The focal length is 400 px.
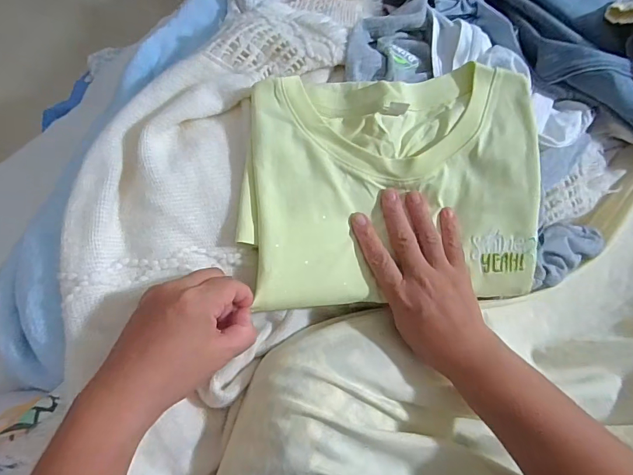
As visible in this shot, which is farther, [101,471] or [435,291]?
[435,291]

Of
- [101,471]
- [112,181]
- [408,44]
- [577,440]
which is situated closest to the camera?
[101,471]

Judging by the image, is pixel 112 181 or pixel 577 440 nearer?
pixel 577 440

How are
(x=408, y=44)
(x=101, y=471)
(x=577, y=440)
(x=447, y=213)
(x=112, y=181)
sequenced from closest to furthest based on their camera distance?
(x=101, y=471)
(x=577, y=440)
(x=112, y=181)
(x=447, y=213)
(x=408, y=44)

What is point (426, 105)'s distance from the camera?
37.8 centimetres

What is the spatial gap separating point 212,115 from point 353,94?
138 millimetres

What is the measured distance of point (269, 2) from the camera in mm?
424

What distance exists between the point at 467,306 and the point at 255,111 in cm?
25.1

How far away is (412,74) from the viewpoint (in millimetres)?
408

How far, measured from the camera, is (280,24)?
40.3 centimetres

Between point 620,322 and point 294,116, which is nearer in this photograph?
point 294,116

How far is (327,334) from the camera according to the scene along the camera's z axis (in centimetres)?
36.7

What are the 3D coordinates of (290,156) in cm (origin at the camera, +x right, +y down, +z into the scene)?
(-2.4, -7.3, 35.2)

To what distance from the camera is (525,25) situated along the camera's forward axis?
16.10 inches

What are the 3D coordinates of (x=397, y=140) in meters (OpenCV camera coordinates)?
(0.073, -0.089, 0.362)

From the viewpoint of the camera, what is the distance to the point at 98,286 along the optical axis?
11.95 inches

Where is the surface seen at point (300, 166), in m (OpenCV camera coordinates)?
(-0.015, -0.064, 0.352)

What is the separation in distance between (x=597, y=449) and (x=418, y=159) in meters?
0.247

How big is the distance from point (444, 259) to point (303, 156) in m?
0.154

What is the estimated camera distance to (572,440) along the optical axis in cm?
28.9

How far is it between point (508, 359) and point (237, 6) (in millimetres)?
479

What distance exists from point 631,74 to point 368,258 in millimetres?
312

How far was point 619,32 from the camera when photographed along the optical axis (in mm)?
397
